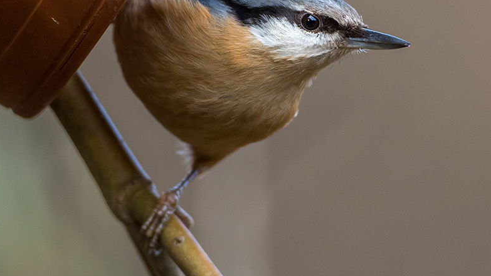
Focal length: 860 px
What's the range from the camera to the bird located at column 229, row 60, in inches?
Estimated at 9.3 inches.
